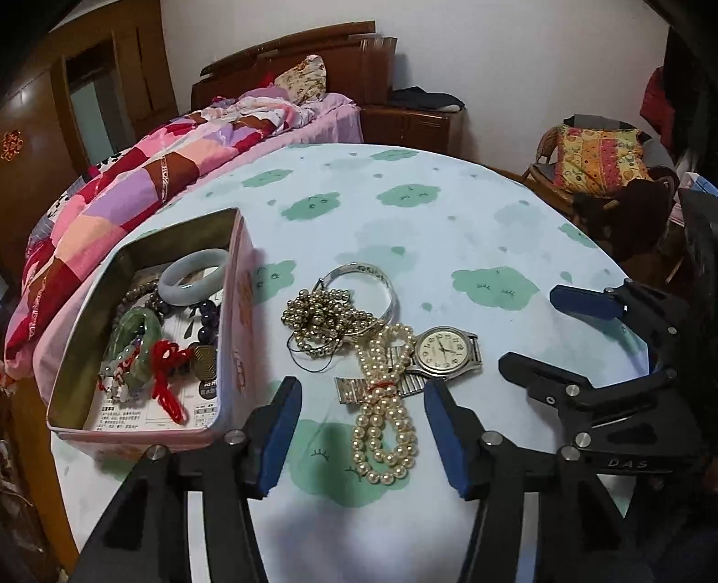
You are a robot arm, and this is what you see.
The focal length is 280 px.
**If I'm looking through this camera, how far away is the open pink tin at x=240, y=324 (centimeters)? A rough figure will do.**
I'd say 16cm.

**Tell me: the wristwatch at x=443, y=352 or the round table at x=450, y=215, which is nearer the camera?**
The wristwatch, it seems.

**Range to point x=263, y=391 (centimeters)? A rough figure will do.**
Estimated at 15cm.

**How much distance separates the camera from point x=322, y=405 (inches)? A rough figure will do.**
It's roughly 6in from the lens.

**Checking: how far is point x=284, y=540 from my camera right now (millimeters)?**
About 89mm.

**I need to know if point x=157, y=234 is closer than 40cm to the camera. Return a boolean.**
true

